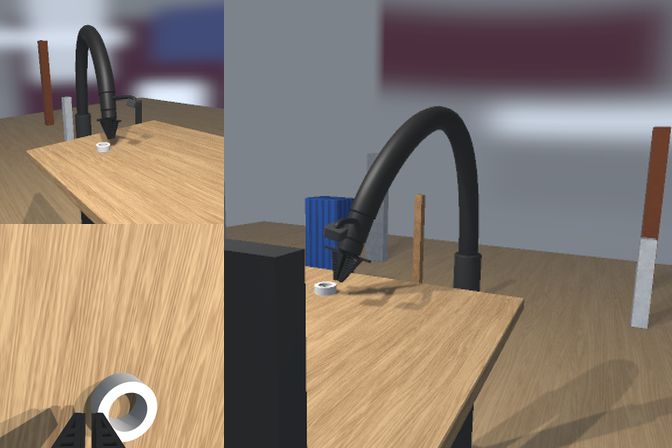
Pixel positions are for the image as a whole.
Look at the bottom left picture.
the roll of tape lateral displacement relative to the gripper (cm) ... 4.1 to the right
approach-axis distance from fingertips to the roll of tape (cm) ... 2.8
